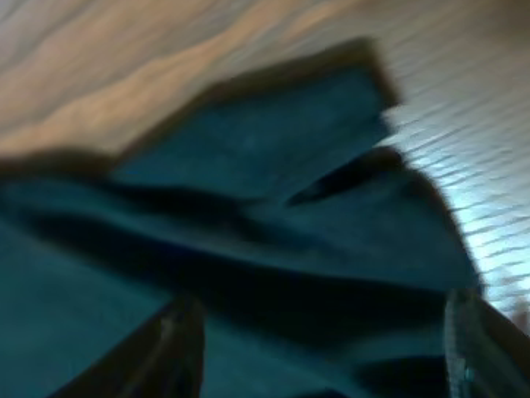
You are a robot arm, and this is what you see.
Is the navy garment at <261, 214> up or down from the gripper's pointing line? down
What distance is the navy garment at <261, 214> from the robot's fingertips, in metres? approx 0.088 metres
